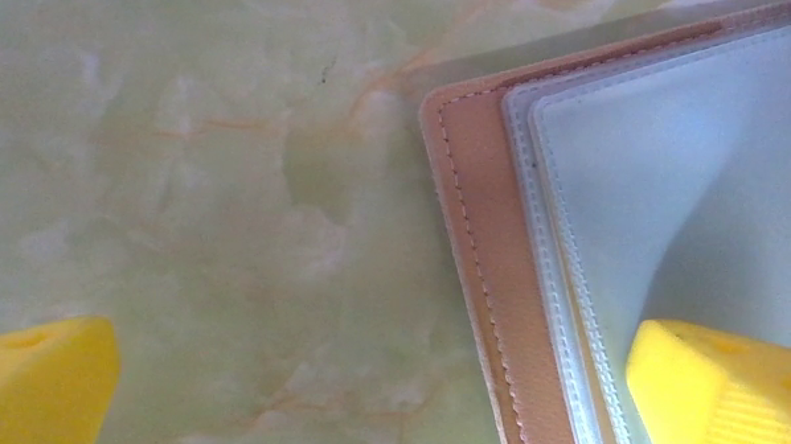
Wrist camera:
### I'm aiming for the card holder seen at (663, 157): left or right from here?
right

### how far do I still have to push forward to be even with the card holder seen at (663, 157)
0.021 m

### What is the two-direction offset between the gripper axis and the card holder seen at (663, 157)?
right by 0.057 m, up by 0.021 m

